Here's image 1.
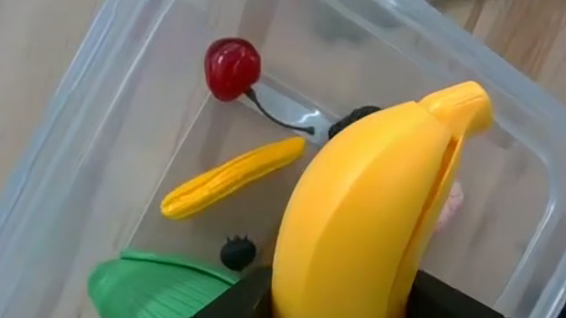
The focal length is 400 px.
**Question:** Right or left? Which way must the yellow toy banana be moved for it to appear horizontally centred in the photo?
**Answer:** Left

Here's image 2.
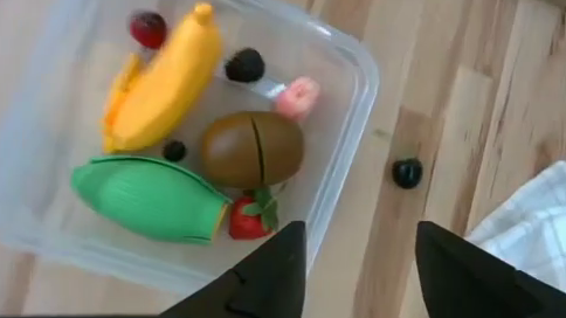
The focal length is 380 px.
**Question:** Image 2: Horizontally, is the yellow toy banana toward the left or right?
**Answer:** Left

